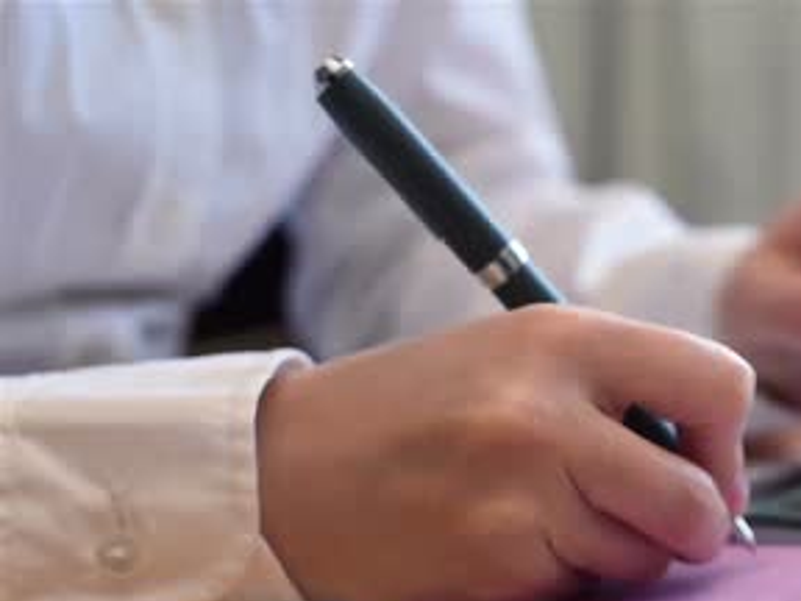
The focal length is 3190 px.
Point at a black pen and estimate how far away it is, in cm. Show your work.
Position in the image: (454, 212)
Opposite edges: (321, 68), (755, 546)
Span in the image = √((755 − 321)² + (546 − 68)²) = 646 px
Physical span ≈ 14.2 cm
Depth = focal length × physical span / span in the image = 3190 × 14.2 / 646 = 70.1 cm
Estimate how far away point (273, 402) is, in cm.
68.5
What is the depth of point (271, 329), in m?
1.055
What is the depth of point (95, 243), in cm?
85.8
